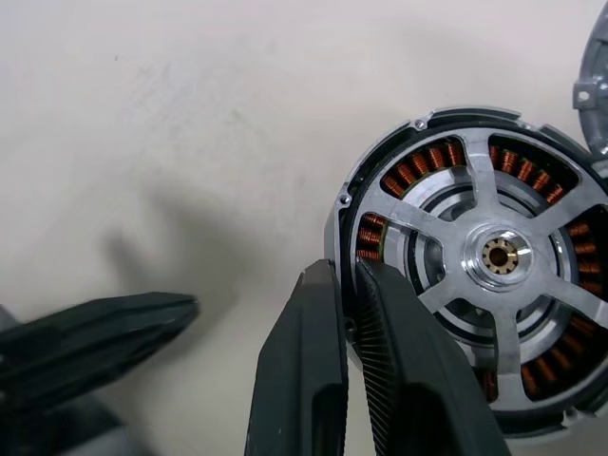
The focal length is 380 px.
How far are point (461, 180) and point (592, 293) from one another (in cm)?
4.4

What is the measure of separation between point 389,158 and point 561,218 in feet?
0.151

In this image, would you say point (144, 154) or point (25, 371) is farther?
point (144, 154)

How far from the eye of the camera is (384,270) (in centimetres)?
8.3

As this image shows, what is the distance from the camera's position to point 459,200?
0.334ft

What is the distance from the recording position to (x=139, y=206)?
224 millimetres

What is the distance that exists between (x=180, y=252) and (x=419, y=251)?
14.2 centimetres

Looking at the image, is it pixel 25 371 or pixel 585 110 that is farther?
pixel 25 371

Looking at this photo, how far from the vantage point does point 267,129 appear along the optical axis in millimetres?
225

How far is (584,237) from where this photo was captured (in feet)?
0.325

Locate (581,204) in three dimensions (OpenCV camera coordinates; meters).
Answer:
(0.072, -0.006, 0.095)

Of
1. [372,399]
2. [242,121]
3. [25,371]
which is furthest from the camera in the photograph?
[242,121]

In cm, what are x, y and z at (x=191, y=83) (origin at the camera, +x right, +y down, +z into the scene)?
(-7.5, -10.1, 25.8)

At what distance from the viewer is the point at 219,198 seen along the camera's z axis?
213 millimetres

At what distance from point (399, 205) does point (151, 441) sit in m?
0.155

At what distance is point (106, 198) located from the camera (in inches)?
9.15

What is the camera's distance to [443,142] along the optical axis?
103mm

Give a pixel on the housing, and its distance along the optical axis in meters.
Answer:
[374,233], 0.101 meters
